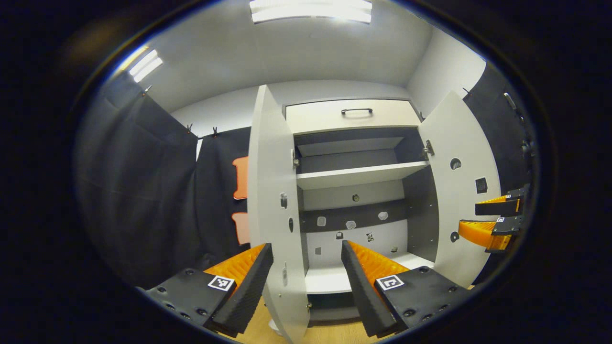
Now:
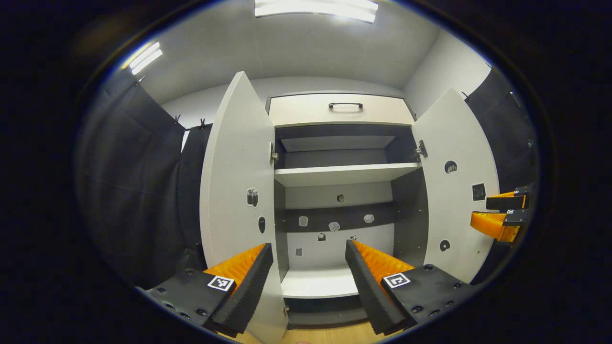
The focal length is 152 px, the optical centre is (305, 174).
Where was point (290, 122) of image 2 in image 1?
[307, 130]
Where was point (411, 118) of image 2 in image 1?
[417, 119]
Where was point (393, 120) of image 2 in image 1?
[401, 122]
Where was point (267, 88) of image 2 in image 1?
[275, 94]
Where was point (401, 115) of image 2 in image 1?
[408, 117]
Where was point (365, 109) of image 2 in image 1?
[375, 113]
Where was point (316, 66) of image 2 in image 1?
[320, 69]
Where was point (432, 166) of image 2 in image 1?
[439, 164]
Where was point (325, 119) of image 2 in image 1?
[339, 125]
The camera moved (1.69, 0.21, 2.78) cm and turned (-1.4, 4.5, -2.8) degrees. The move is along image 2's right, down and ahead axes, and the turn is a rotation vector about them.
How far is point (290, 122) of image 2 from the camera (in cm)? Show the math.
In image 1: (307, 130)
Lens distortion: too large to triangulate
Depth by eye: about 33.9 cm
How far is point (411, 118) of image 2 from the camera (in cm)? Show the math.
In image 1: (417, 119)
Lens distortion: too large to triangulate
Depth by eye: about 33.4 cm
